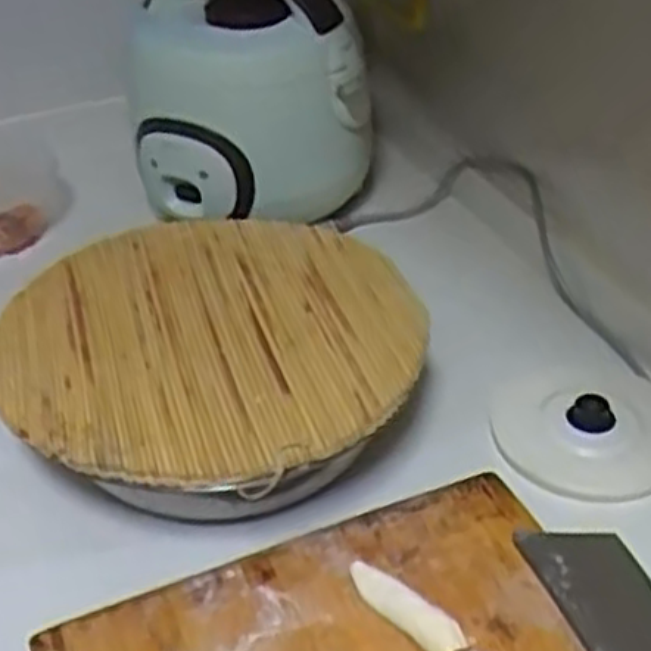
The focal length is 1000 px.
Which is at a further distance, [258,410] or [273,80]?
[273,80]

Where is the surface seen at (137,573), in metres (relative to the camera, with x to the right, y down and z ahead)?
(-0.139, 0.184, 0.735)

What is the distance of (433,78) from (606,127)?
22.0 centimetres

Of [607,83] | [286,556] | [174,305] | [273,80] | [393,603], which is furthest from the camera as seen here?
[607,83]

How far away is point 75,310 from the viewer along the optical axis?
81.4 cm

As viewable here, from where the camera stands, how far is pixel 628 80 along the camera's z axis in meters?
1.08

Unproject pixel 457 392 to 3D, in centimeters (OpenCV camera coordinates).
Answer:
(13.4, 6.8, 102.1)

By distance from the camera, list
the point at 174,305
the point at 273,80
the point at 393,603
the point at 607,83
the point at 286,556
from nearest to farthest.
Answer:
the point at 393,603
the point at 286,556
the point at 174,305
the point at 273,80
the point at 607,83

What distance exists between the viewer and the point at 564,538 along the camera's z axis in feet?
2.32

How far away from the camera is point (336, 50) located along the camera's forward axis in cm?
95.5

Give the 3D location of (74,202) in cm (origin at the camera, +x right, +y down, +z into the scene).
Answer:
(-28.7, -14.0, 113.8)

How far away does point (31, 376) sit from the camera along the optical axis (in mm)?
764

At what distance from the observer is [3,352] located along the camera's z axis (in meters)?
0.80

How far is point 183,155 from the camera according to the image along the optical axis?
98.1cm

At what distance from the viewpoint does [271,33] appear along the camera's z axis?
97.9 centimetres

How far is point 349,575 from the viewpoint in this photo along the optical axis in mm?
679

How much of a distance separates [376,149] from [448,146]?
80mm

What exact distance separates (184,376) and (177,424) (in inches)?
1.56

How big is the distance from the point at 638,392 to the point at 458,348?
258 millimetres

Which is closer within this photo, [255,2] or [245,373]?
[245,373]

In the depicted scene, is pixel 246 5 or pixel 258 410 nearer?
pixel 258 410

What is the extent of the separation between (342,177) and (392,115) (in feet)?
0.28

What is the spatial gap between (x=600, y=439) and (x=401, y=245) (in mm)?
396
